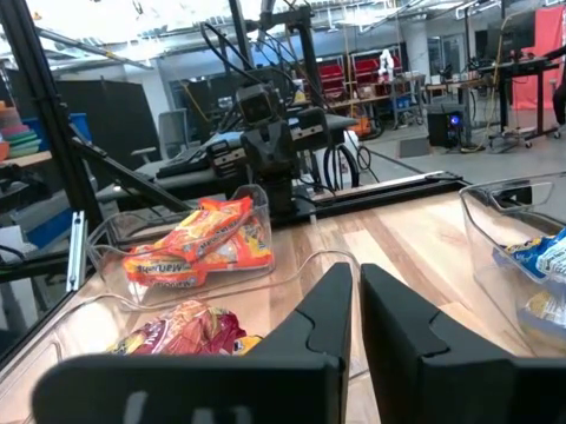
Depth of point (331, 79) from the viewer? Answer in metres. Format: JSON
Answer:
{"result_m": 5.310}
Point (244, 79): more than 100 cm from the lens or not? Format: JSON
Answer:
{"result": false}
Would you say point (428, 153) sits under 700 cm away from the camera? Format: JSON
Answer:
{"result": true}
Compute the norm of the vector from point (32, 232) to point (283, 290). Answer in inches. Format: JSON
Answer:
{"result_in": 72.6}
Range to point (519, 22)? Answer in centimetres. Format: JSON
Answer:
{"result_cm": 438.7}
